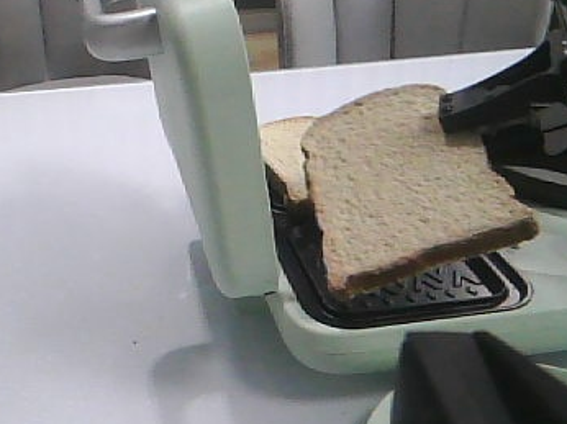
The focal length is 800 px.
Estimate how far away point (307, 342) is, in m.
0.44
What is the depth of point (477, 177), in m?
0.42
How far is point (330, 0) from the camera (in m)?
1.38
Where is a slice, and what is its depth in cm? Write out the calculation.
Position in the image: (408, 195)
Edge pixels: (314, 210), (486, 155)
Size in pixels = sqrt((486 - 314)^2 + (210 - 155)^2) = 181 px
True size: about 9.6 cm
Depth = focal length * true size / size in pixels = 800 * 9.6 / 181 = 42.4 cm
